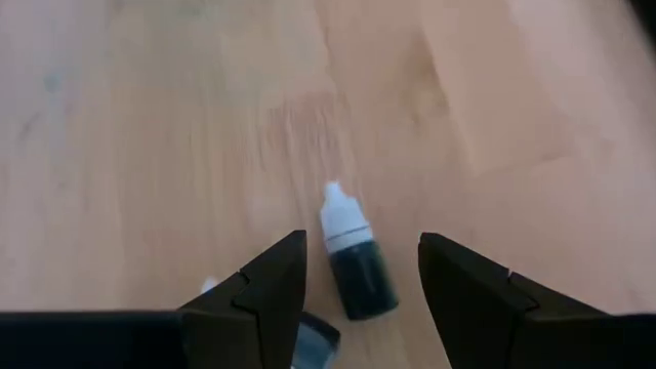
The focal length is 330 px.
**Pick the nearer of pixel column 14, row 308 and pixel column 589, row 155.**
Pixel column 14, row 308

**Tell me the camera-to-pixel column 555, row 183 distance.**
~140 mm

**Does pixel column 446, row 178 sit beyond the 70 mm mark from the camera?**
Yes

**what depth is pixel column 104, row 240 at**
~122 mm

